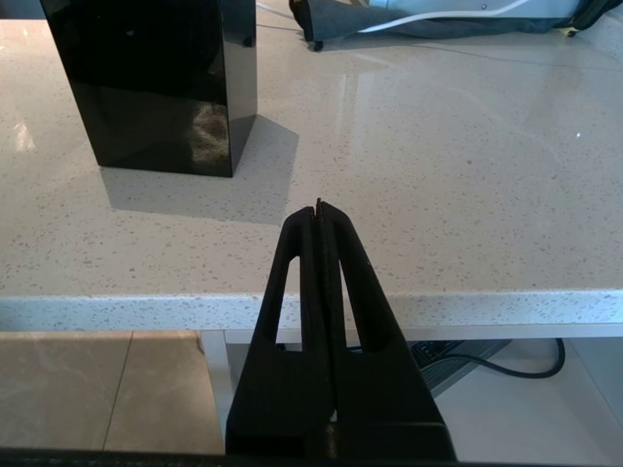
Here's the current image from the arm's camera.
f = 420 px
viewer distance to the surface at 481,250:
330 mm
viewer distance to the surface at 566,117:
502 mm
viewer distance to the surface at 590,178:
412 mm
viewer distance to the surface at 563,28:
734 mm
